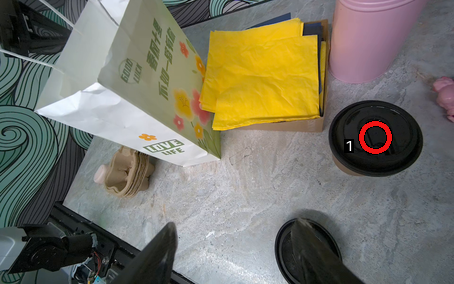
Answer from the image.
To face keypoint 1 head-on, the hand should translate 163 millimetres to the right and 8 millimetres up.
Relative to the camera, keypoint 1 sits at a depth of 182 millimetres.
